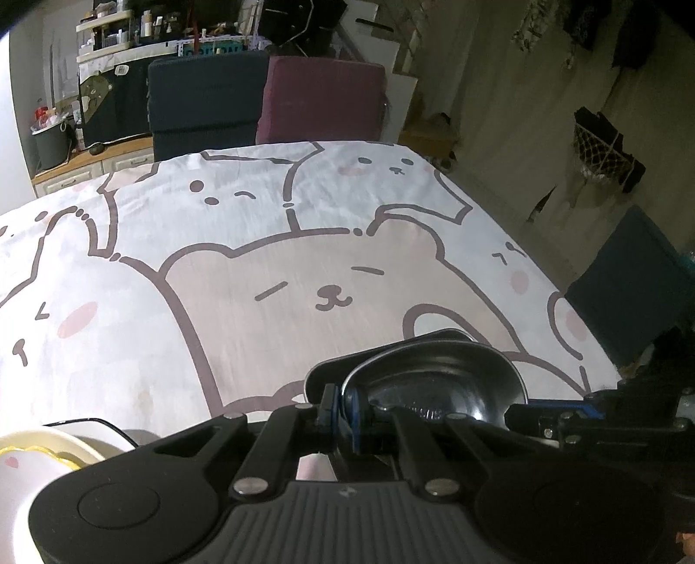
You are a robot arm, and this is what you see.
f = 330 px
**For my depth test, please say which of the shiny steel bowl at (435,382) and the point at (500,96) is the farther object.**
the point at (500,96)

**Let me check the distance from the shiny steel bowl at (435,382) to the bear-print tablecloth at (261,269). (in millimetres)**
197 millimetres

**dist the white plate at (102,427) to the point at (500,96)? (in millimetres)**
2951 millimetres

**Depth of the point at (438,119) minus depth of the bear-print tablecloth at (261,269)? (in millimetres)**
2237 millimetres

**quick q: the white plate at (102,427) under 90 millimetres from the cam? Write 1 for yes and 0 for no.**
0

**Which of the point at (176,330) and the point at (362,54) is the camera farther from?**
the point at (362,54)

